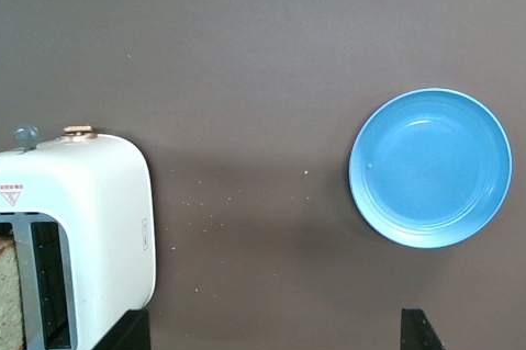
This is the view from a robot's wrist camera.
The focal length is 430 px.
Would the blue plate near [429, 166] remain out ahead of the end effector after it moves 30 centimetres forward? -> Yes
What movement along the gripper's own three axes takes its tips to the toaster near [71, 195]? Use a full sentence. -> In gripper coordinates, the offset from the fingertips to the toaster near [71, 195] is 20 centimetres left, 1 centimetre up and 21 centimetres forward.
In camera terms, does the TCP go up or down to point at the blue plate near [429, 166]? Use a full sentence. -> The gripper, to aim squarely at the blue plate near [429, 166], must move in the image up.
Sideways move to line up with the blue plate near [429, 166], please. Use a full sentence. -> For the fingers to line up with the blue plate near [429, 166], the hand should shift 17 centimetres right.
